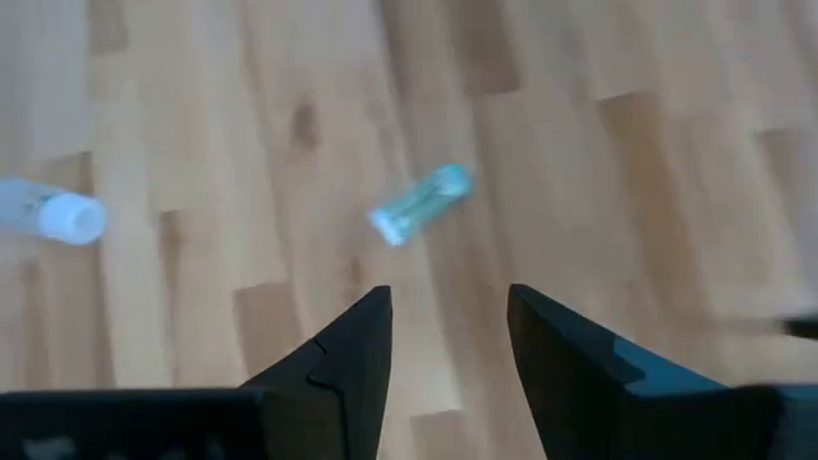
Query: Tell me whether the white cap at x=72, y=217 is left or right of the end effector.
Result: left
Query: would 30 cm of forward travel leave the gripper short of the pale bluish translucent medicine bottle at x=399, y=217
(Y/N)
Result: N
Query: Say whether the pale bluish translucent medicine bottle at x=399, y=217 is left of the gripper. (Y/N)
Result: Y
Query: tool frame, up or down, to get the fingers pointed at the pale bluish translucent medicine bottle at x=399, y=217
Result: down
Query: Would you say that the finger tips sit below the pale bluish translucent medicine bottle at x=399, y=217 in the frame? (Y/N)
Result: Y
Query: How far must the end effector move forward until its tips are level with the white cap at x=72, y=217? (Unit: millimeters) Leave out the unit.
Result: 150
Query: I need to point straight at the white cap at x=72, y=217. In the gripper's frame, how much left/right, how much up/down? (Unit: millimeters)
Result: left: 230, down: 28
